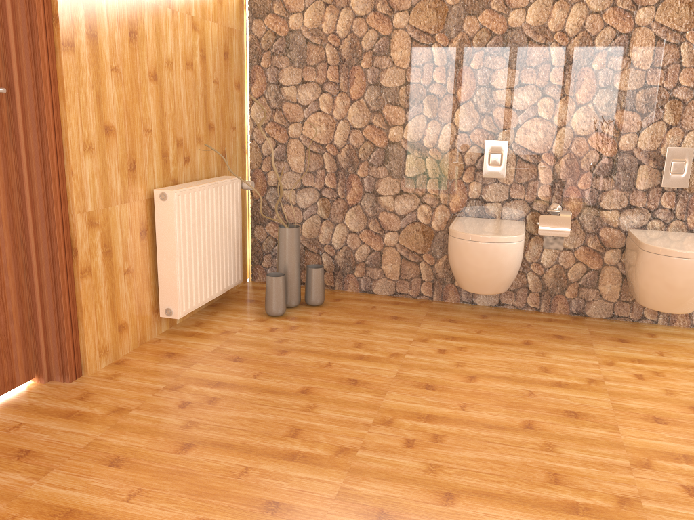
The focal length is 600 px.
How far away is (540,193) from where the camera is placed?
3193 mm

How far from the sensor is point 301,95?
11.3 ft

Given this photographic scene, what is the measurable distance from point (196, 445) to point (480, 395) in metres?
1.08

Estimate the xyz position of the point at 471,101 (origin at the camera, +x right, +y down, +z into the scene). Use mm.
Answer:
(659, -843, 3186)

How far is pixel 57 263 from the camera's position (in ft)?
7.32

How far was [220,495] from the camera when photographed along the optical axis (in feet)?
5.53

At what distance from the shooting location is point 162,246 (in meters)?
2.73

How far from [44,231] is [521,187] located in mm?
2296

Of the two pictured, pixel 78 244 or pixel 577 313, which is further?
pixel 577 313

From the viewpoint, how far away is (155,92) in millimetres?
2669

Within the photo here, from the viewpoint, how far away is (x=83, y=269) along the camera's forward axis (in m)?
2.32

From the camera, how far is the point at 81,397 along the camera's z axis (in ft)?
7.31

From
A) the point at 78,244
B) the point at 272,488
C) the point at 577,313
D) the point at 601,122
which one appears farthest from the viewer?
the point at 577,313

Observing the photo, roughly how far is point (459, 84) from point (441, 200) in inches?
24.7

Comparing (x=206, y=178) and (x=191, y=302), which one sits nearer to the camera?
(x=191, y=302)

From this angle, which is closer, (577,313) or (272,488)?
(272,488)

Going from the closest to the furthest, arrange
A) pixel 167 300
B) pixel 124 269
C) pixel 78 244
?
pixel 78 244, pixel 124 269, pixel 167 300

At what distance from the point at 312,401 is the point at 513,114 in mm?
1866

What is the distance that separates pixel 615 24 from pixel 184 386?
2.61m

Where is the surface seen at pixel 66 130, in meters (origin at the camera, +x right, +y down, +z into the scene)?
(-1.02, -0.47, 2.18)

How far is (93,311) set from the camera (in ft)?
7.86

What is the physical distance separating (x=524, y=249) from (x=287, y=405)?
171 centimetres

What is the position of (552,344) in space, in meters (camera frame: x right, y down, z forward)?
(0.98, 0.41, 2.88)
